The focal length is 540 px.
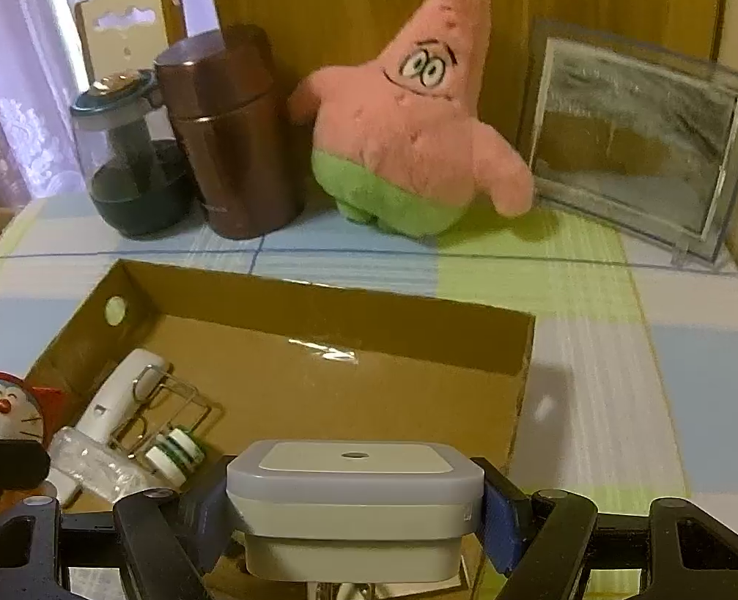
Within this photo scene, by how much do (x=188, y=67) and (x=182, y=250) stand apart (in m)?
0.191

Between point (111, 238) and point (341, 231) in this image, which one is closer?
point (341, 231)

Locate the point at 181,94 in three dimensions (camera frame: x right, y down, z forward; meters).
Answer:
(-0.163, -0.184, 0.440)

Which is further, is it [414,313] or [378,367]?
[378,367]

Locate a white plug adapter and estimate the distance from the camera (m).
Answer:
(355, 500), 0.105 m

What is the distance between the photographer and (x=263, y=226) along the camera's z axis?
528mm

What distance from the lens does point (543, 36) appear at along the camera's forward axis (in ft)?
1.467

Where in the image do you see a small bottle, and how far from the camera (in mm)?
[172,452], 327 mm

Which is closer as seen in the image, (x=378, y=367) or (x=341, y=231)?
(x=378, y=367)

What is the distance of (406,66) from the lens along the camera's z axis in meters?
0.437

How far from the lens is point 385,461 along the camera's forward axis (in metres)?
0.117

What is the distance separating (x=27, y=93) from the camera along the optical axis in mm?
1392

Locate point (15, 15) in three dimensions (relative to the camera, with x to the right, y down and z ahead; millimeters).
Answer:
(-1025, -860, 1202)

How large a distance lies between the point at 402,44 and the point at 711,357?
364mm

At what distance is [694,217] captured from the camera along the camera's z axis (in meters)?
0.423

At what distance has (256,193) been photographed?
1.664 feet

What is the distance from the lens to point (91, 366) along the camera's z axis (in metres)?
0.400

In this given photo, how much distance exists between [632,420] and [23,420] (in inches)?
13.90

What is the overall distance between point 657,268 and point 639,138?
0.382ft
